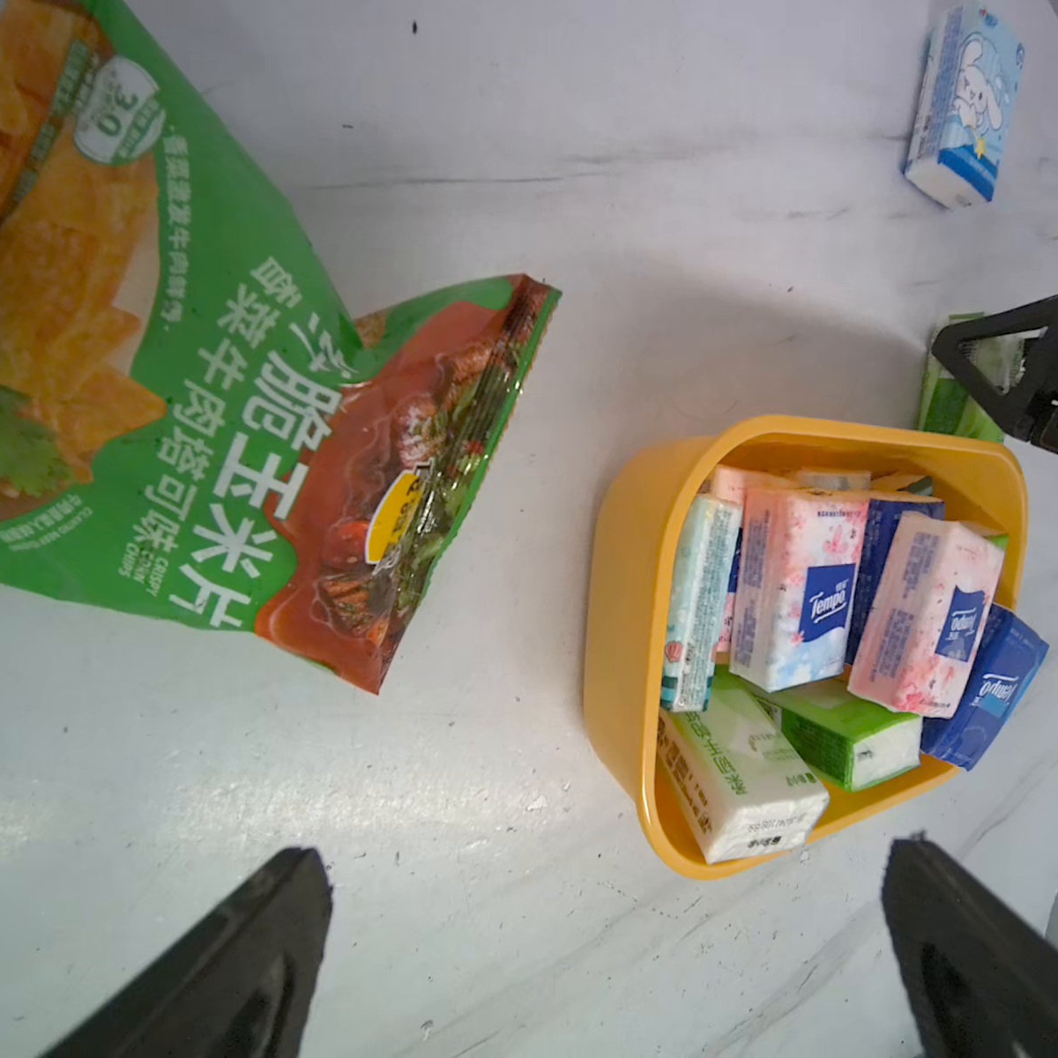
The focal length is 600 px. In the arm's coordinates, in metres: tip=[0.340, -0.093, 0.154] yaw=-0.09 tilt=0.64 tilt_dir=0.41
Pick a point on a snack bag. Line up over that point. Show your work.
Snack bag: at (152, 368)
Spot straight below the gripper: (392, 644)
Gap right in the image: about -0.052 m
Gap up in the image: about 0.077 m
Image right, in the arm's axes = (cos(yaw), sin(yaw)) = (cos(-0.09), sin(-0.09)) = (0.996, -0.090)
Image up, in the arm's axes = (-sin(yaw), cos(yaw)) = (0.090, 0.996)
Move = gap right * image right + gap up * image up = -0.052 * (0.996, -0.090) + 0.077 * (0.090, 0.996) = (-0.045, 0.081) m
Target = tip + move = (0.340, -0.093) + (-0.045, 0.081) = (0.295, -0.012) m
Distance to move = sqrt((-0.045)^2 + 0.081^2) = 0.093 m
Lined up before the move (within 0.02 m)? 0.093 >= 0.02, so no
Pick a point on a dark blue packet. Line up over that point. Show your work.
Dark blue packet: at (989, 689)
Spot straight below the gripper: (392, 644)
Gap right in the image: about 0.252 m
Gap up in the image: about -0.052 m
Image right, in the arm's axes = (cos(yaw), sin(yaw)) = (cos(-0.09), sin(-0.09)) = (0.996, -0.090)
Image up, in the arm's axes = (-sin(yaw), cos(yaw)) = (0.090, 0.996)
Move = gap right * image right + gap up * image up = 0.252 * (0.996, -0.090) + (-0.052) * (0.090, 0.996) = (0.246, -0.074) m
Target = tip + move = (0.340, -0.093) + (0.246, -0.074) = (0.586, -0.167) m
Distance to move = sqrt(0.246^2 + (-0.074)^2) = 0.257 m
Lined up before the move (within 0.02 m)? 0.257 >= 0.02, so no
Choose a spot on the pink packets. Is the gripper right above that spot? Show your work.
Pink packets: at (800, 588)
Spot straight below the gripper: (392, 644)
Gap right in the image: about 0.145 m
Gap up in the image: about 0.005 m
Image right, in the arm's axes = (cos(yaw), sin(yaw)) = (cos(-0.09), sin(-0.09)) = (0.996, -0.090)
Image up, in the arm's axes = (-sin(yaw), cos(yaw)) = (0.090, 0.996)
Move = gap right * image right + gap up * image up = 0.145 * (0.996, -0.090) + 0.005 * (0.090, 0.996) = (0.145, -0.008) m
Target = tip + move = (0.340, -0.093) + (0.145, -0.008) = (0.485, -0.101) m
Distance to move = sqrt(0.145^2 + (-0.008)^2) = 0.145 m
Lined up (within 0.02 m)? 0.145 >= 0.02, so no
